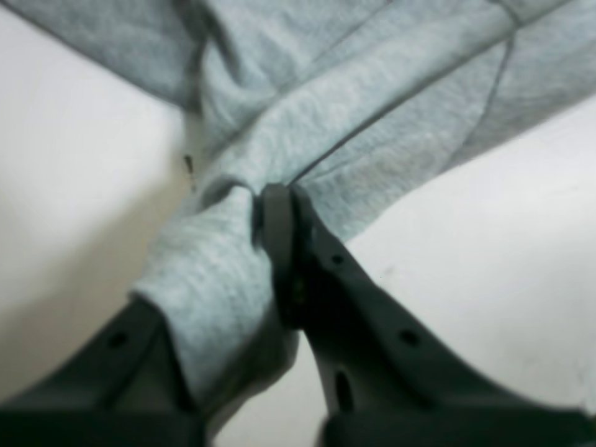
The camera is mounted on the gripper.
What's the camera depth reading for pixel x=534, y=379, in metres? Format: JSON
=> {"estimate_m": 0.195}
Less than 0.46 m between the lens and pixel x=112, y=112? Format: JSON
=> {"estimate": true}
Give the depth of pixel x=573, y=315 relative to the camera. Report lengths in metres. Format: JSON
=> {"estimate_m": 0.202}
Camera distance of pixel x=313, y=411, in metres? Format: JSON
=> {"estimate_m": 0.183}
Can you tell how far pixel x=551, y=154 is from the camera, in metres? Format: JSON
=> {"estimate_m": 0.208}
How far does pixel x=406, y=51 lie from the point of view of this shot, in metres? Format: JSON
=> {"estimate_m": 0.185}
Where along the depth axis is pixel x=505, y=291, counting from the camera, in metres? Format: JSON
=> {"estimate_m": 0.200}
